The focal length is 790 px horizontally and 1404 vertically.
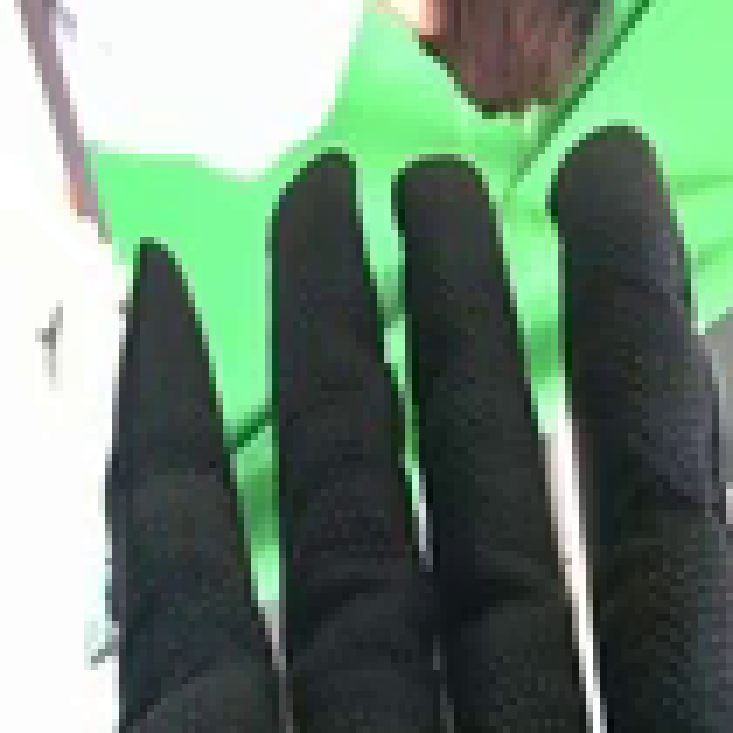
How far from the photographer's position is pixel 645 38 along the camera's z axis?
4.540ft

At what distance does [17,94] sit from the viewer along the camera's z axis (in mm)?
422

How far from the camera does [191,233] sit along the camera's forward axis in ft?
4.456

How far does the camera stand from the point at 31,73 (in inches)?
17.60

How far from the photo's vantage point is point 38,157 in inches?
16.96

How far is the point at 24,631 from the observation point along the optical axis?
11.93 inches

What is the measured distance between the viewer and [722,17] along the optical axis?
1.378 m

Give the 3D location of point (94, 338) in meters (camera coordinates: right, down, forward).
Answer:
(-0.126, -0.006, 0.381)

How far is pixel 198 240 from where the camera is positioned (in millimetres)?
1360

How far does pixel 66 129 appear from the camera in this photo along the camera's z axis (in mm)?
482
